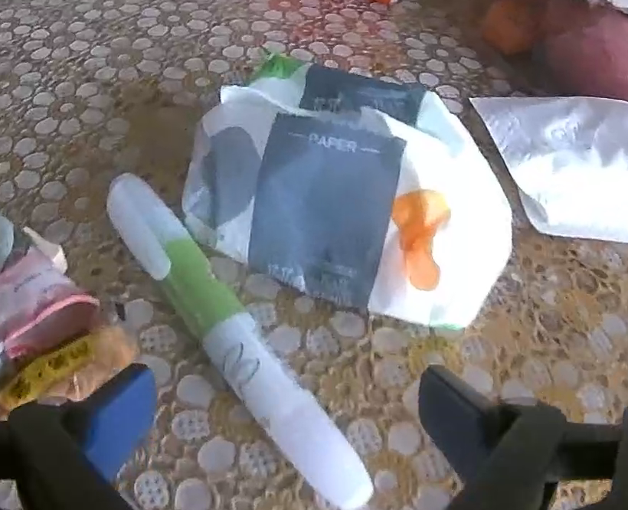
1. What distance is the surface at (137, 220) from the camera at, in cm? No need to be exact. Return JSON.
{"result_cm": 19}
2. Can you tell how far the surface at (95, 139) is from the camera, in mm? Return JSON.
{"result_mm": 240}
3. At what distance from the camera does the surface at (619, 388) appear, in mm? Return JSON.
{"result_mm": 189}
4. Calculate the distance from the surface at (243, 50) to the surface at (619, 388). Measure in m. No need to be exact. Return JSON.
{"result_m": 0.24}
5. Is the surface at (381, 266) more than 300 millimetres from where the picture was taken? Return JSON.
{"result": false}
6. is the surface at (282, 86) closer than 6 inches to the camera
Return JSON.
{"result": false}
